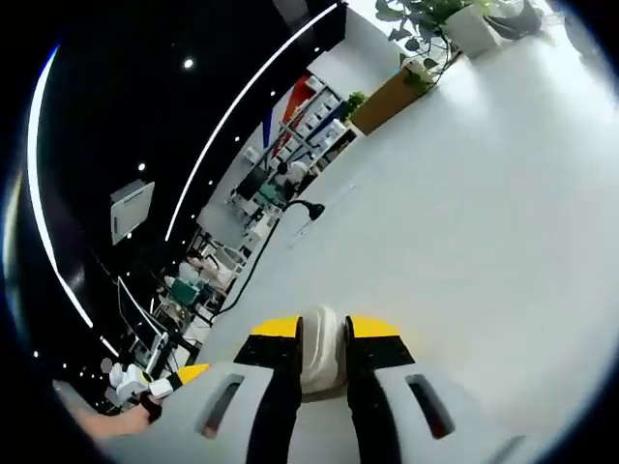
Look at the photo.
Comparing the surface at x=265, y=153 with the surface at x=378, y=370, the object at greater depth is the surface at x=265, y=153.
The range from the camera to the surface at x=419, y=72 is 37.9cm.
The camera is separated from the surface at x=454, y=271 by 9.1cm.
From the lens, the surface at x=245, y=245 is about 358.5cm away.
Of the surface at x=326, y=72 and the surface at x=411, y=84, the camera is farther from the surface at x=326, y=72.
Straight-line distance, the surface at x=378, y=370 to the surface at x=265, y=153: 572.9cm.
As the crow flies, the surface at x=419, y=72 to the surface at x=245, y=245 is 367.0cm.
